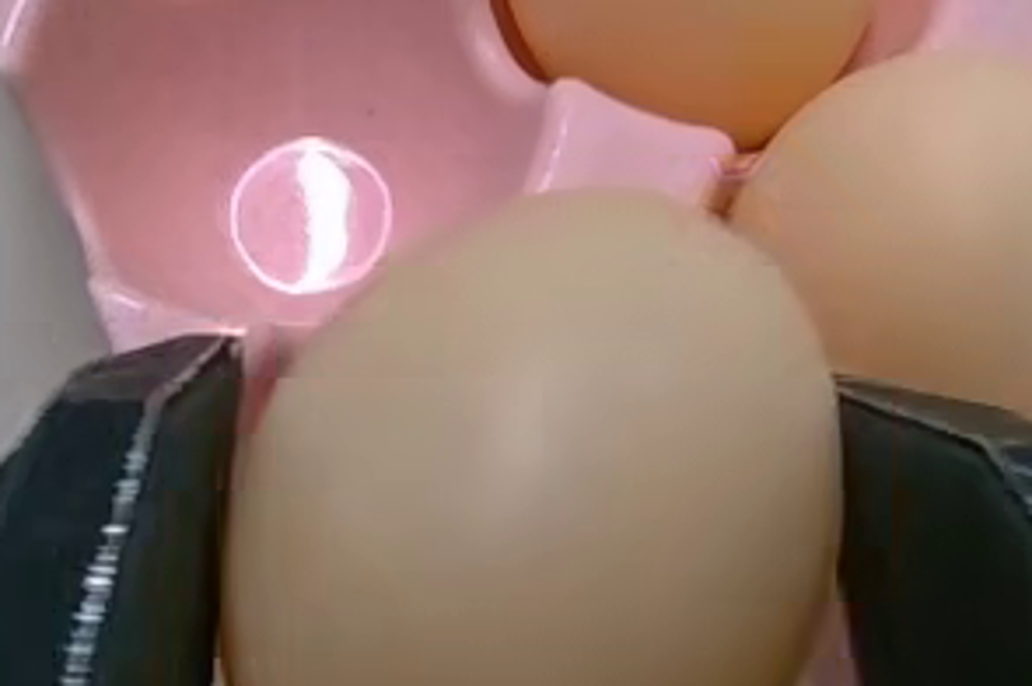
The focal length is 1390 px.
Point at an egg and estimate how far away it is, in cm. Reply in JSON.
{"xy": [533, 540], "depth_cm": 7.7}
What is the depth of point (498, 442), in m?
0.080
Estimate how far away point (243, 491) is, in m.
0.089
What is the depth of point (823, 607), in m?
0.090
